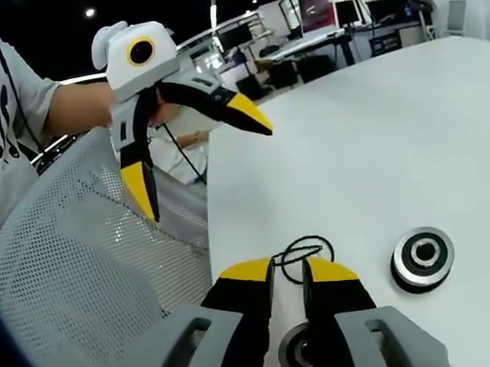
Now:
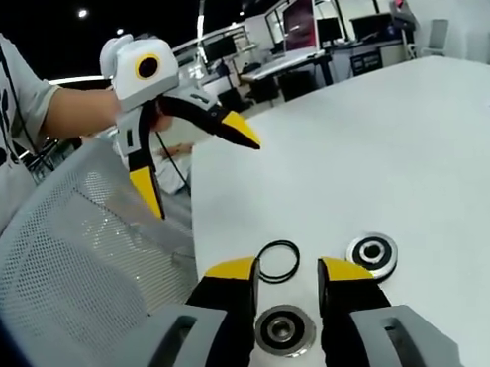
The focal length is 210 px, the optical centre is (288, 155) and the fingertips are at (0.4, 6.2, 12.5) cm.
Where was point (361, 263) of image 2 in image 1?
[412, 267]
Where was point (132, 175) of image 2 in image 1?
[123, 172]
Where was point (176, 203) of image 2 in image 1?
[192, 194]
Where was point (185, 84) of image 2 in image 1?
[186, 68]
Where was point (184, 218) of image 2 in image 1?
[200, 209]
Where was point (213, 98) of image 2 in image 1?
[218, 81]
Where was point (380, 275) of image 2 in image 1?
[432, 281]
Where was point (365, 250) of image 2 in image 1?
[417, 250]
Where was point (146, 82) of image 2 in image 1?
[140, 68]
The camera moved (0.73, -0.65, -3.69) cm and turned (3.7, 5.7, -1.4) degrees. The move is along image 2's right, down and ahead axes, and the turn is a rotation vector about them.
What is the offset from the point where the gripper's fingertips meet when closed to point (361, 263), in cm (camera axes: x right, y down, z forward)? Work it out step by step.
Same point in image 1: (412, 267)
Lens distortion: too large to triangulate
Depth ≈ 13.4 cm
Right of the camera ≈ 5.5 cm
Down from the camera ≈ 8.1 cm
From the fingertips = (right, down, depth) - fingertips = (5.5, 8.1, 13.4) - (0.4, 6.2, 12.5) = (5.1, 1.9, 0.9) cm
Would the fingertips close on that exact spot? no
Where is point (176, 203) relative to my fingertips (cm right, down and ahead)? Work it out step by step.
Same point in image 1: (192, 194)
Lens distortion: too large to triangulate
Depth ≈ 28.9 cm
Right of the camera ≈ -17.5 cm
Down from the camera ≈ 7.5 cm
From the fingertips = (right, down, depth) - fingertips = (-17.5, 7.5, 28.9) - (0.4, 6.2, 12.5) = (-17.9, 1.3, 16.4) cm
Would the fingertips close on that exact spot? no
